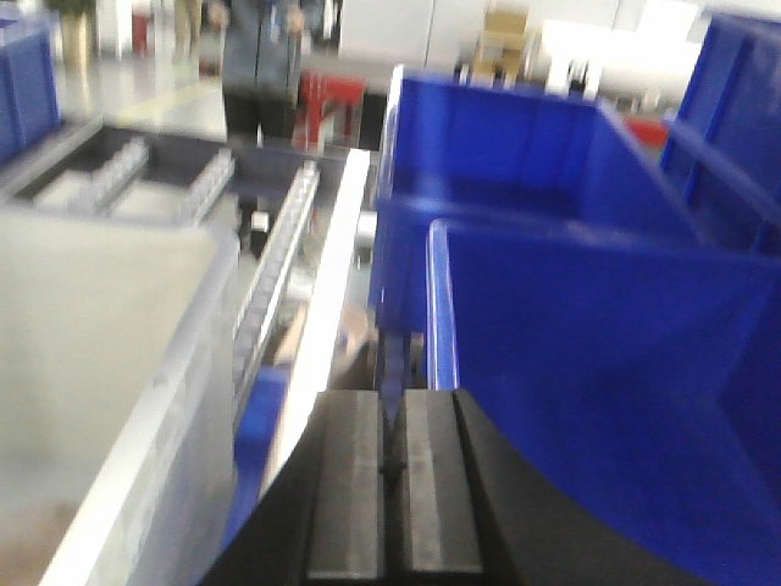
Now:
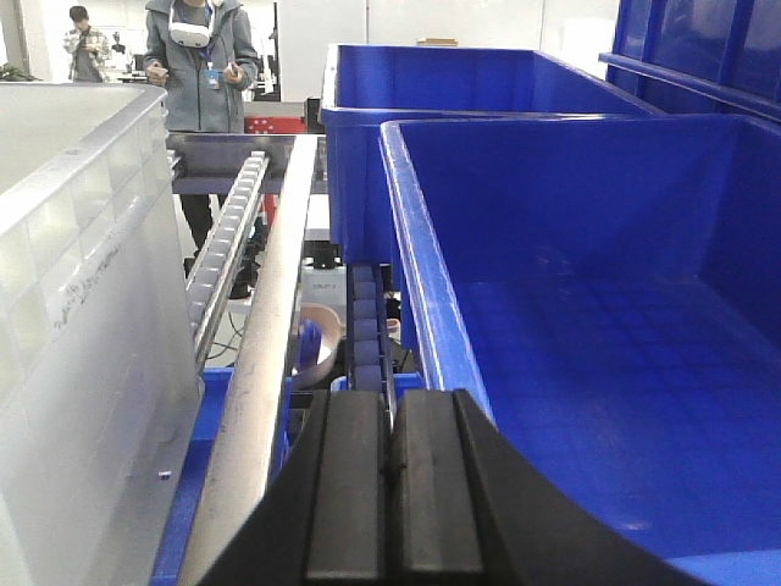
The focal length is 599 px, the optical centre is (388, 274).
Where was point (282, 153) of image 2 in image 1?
[333, 170]
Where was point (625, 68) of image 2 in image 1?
[684, 148]
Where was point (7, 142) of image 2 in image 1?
[94, 263]
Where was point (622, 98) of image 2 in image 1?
[670, 203]
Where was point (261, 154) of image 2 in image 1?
[313, 169]
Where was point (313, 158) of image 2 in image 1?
[362, 186]
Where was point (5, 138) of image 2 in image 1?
[92, 260]
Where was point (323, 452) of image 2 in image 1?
on the gripper
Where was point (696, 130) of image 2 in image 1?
[733, 272]
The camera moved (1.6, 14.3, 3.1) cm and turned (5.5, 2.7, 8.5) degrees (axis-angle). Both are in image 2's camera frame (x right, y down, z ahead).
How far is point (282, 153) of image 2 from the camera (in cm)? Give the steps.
Same point in image 1: (333, 170)
Lens distortion: small
Corrected for the turn = (333, 170) rotated by (-5.5, -2.7, -8.5) degrees = (295, 239)
Shift in y = 239 - 153 = 86 px
Pixels from centre = 239 - 274 = -35 px
Depth = (focal length · move down - pixels from centre · move ahead) / shift = (599 · 14.3 - (-35) · 3.1) / 86 = (8565.7 - (-108.5)) / 86 = 8674.2 / 86 = 100.9 cm
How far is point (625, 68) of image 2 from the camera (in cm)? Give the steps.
Same point in image 1: (684, 148)
Lens distortion: small
Corrected for the turn = (684, 148) rotated by (-5.5, -2.7, -8.5) degrees = (628, 170)
Shift in y = 170 - 68 = 102 px
Pixels from centre = 170 - 274 = -104 px
Depth = (focal length · move down - pixels from centre · move ahead) / shift = (599 · 14.3 - (-104) · 3.1) / 102 = (8565.7 - (-322.4)) / 102 = 8888.1 / 102 = 87.1 cm
